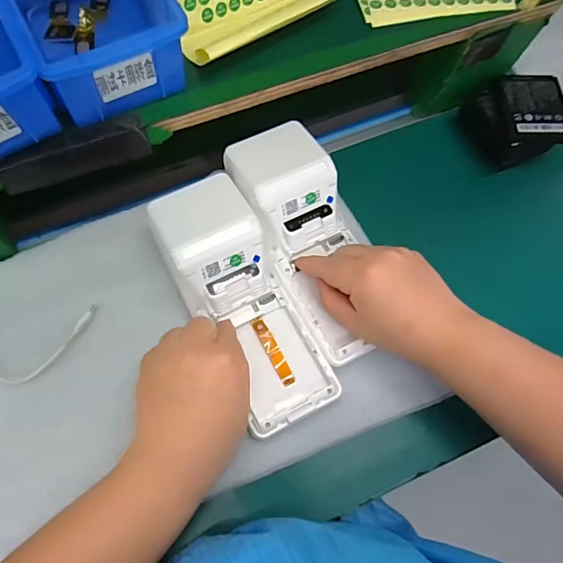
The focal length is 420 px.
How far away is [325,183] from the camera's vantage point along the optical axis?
1.167 feet

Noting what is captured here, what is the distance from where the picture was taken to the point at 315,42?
353 millimetres

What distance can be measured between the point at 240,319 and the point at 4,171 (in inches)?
7.85

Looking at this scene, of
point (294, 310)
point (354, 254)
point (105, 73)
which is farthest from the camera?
point (294, 310)

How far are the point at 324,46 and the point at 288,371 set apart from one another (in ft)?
0.86

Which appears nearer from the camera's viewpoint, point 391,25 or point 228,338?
point 228,338

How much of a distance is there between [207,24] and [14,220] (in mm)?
243

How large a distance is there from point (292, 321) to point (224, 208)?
0.11 m

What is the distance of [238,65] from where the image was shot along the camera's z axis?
13.41 inches

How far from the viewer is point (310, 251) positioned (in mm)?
373

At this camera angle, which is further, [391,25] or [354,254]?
[391,25]

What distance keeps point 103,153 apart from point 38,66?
0.08 meters

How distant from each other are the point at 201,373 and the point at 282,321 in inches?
4.48

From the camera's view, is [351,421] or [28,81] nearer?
[28,81]

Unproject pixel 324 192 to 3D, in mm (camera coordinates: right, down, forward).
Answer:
(34, -72, 358)

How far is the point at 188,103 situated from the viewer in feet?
1.09

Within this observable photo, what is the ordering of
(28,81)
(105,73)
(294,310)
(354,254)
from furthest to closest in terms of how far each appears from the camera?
(294,310), (354,254), (105,73), (28,81)

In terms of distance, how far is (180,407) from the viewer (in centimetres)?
24.9

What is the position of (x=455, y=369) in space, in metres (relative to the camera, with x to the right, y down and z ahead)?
(0.116, 0.060, 0.292)

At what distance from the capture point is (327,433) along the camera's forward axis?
0.32 metres

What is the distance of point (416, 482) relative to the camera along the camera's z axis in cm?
51.2

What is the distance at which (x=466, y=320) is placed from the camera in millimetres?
306

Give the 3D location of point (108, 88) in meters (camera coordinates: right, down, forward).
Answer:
(-0.115, -0.127, 0.278)
